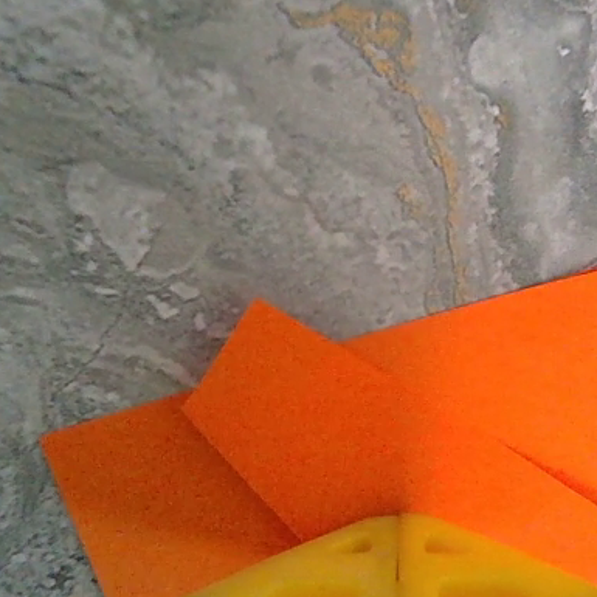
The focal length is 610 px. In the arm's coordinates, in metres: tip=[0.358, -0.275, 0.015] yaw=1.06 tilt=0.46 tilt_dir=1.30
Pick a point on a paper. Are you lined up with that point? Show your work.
Paper: pixel (501, 397)
Where the gripper would land: (391, 547)
Error right in the picture ≈ 0.019 m
Error up in the picture ≈ 0.022 m
Picture right, in the arm's axes = (cos(yaw), sin(yaw)) = (cos(1.06), sin(1.06)) = (0.489, 0.872)
Picture up, in the arm's axes = (-sin(yaw), cos(yaw)) = (-0.872, 0.489)
Move = error right × picture right + error up × picture up = 0.019 × (0.489, 0.872) + 0.022 × (-0.872, 0.489) = (-0.010, 0.027) m
Target = tip + move = (0.358, -0.275) + (-0.010, 0.027) = (0.348, -0.248) m
Distance to move = √((-0.010)² + 0.027²) = 0.029 m
Lined up (within 0.02 m)? 0.029 ≥ 0.02, so no
